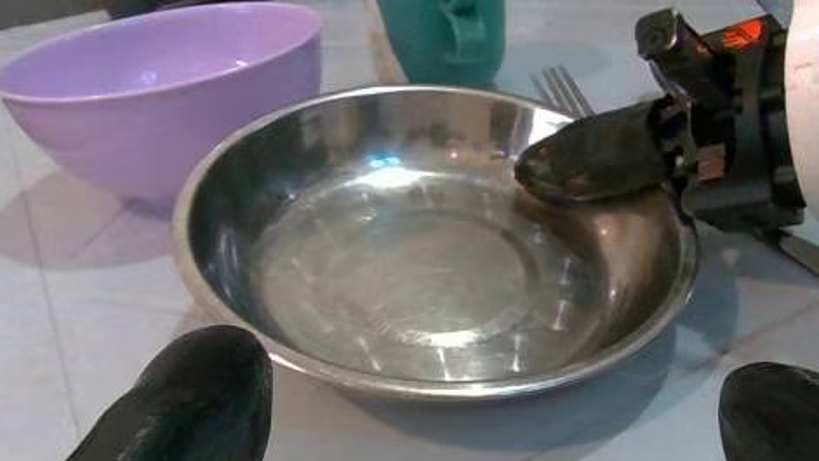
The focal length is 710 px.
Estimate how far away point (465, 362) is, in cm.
22.5
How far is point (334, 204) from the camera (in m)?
0.28
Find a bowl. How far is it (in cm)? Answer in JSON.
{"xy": [362, 228], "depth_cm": 27.5}
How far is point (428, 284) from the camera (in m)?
0.26
